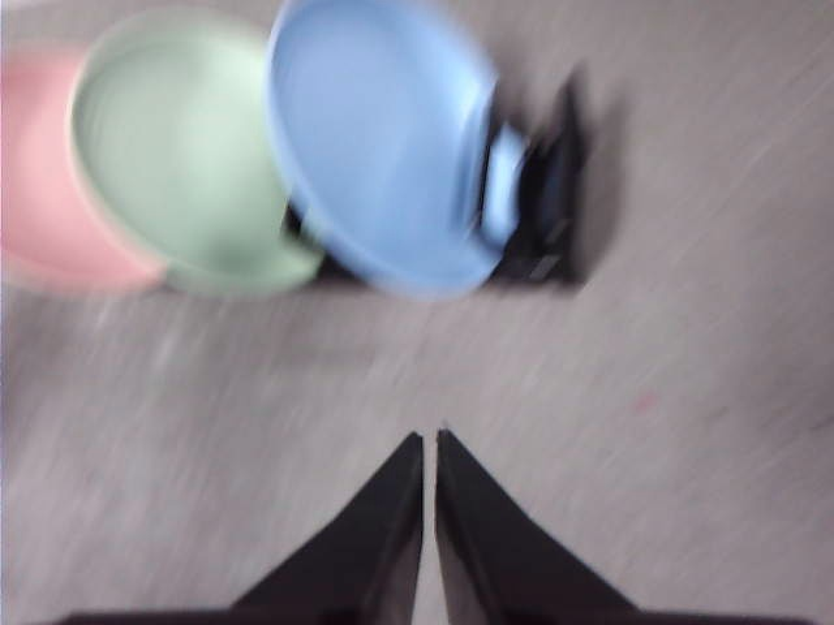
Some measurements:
Is more or less of the pink plate at 59,248 found on the photo's right half than on its left half? less
Would you need to subtract from the pink plate at 59,248's x-coordinate to reach the centre's x? no
Where should a text box go to avoid covering the green plate at 175,162, right or left? right
